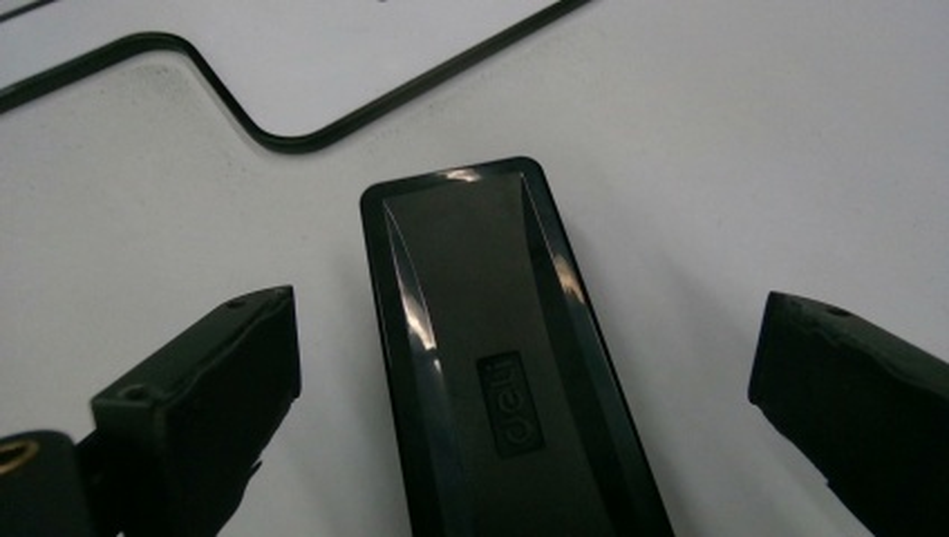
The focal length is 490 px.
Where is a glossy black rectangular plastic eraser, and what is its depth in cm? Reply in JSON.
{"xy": [524, 464], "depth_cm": 9.9}
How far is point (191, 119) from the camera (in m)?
0.170
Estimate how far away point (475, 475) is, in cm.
9.8
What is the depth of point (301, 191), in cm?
15.8
